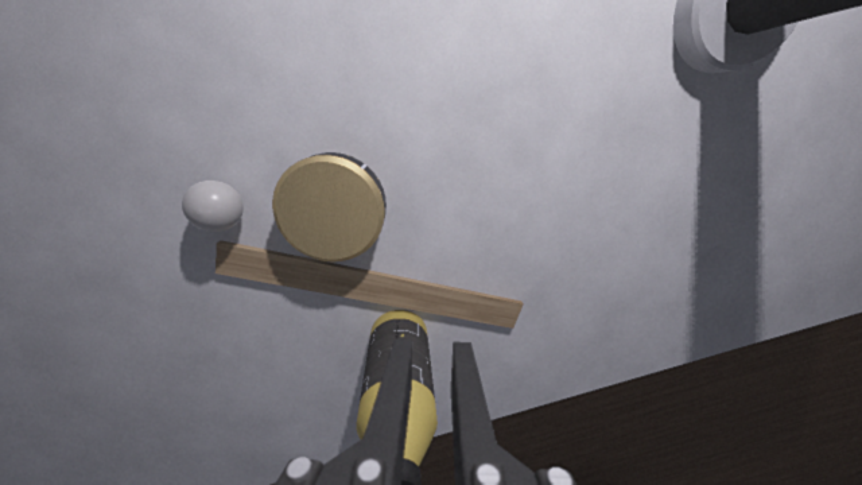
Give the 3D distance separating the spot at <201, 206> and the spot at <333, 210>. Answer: 0.09 metres.
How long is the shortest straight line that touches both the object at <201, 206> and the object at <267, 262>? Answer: 0.02 metres.
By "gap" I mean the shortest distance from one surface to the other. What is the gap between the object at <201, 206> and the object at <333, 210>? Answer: 0.03 metres.
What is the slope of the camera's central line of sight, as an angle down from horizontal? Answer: 69 deg.
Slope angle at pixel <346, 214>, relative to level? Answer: 0 deg.
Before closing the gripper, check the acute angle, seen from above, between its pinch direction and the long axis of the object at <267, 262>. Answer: 14 deg.
